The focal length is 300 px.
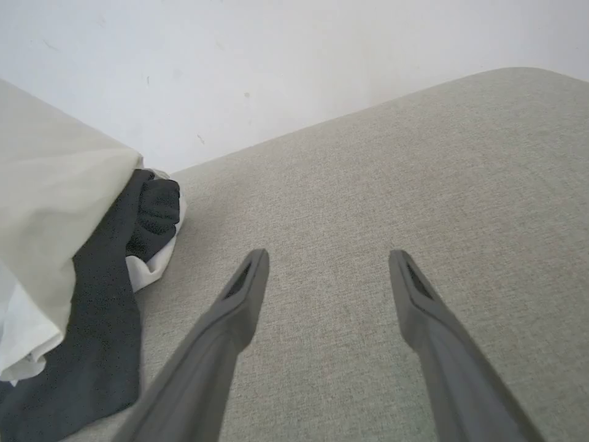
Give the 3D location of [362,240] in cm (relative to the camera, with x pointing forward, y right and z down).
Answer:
(21.1, 4.8, 1.4)

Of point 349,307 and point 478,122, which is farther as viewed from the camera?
point 478,122

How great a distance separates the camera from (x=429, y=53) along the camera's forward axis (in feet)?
1.68

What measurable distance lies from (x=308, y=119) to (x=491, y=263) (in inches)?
19.32

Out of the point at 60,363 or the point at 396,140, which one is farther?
the point at 396,140

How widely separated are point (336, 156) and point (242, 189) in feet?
0.34

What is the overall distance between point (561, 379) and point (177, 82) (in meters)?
0.63

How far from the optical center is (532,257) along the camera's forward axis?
0.16 meters

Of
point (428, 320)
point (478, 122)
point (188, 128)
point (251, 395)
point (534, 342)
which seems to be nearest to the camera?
point (428, 320)

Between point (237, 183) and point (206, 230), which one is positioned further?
point (237, 183)

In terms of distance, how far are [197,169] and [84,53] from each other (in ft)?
1.00

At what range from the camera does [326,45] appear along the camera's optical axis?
513 millimetres

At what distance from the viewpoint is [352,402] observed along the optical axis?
148 mm

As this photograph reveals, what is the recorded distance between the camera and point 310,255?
0.719 feet

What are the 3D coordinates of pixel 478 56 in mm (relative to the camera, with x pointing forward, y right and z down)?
(508, 333, -299)

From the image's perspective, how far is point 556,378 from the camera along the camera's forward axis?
0.12 metres

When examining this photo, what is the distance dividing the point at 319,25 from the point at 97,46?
37.2cm

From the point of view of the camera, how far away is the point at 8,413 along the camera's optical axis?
206 millimetres

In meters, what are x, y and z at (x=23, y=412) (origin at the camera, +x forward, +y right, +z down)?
(0.207, -0.176, 0.124)

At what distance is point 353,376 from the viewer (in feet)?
0.51

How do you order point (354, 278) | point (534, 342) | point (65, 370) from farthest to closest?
point (65, 370) > point (354, 278) > point (534, 342)

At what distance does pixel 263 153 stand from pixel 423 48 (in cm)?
36.0

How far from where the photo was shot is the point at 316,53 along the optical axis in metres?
0.52
